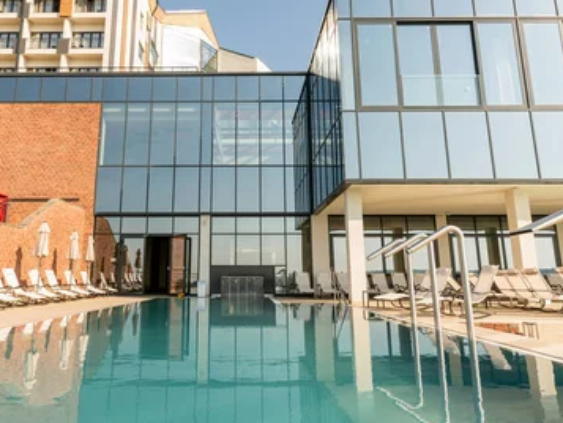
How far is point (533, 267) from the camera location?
44.4 ft

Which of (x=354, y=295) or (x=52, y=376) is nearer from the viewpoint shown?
(x=52, y=376)

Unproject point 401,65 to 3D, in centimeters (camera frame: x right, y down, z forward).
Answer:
(383, -476, 1453)

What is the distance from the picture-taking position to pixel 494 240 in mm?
20419

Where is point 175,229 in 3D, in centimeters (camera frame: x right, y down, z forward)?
(-501, 84, 2031)

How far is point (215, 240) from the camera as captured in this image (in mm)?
20486

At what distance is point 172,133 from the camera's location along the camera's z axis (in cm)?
2098

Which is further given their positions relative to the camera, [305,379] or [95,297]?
[95,297]

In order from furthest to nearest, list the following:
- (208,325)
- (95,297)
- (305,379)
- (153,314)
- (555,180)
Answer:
(95,297) > (555,180) > (153,314) > (208,325) > (305,379)

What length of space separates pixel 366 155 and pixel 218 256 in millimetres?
9444

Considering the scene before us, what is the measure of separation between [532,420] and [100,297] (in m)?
18.3

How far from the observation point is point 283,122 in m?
21.8

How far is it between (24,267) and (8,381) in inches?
522

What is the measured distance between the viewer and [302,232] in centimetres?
2097

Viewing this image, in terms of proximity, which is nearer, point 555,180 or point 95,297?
point 555,180

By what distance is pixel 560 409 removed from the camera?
3.18 m

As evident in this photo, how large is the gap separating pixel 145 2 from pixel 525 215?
31.6 meters

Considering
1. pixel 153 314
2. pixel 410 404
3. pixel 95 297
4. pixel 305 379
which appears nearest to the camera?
pixel 410 404

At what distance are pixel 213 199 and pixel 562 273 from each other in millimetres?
13827

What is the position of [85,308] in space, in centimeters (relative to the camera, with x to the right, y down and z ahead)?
(-559, 276, 1215)

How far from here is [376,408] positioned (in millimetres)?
3119

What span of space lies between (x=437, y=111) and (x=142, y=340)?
1155cm

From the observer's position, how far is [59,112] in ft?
67.0
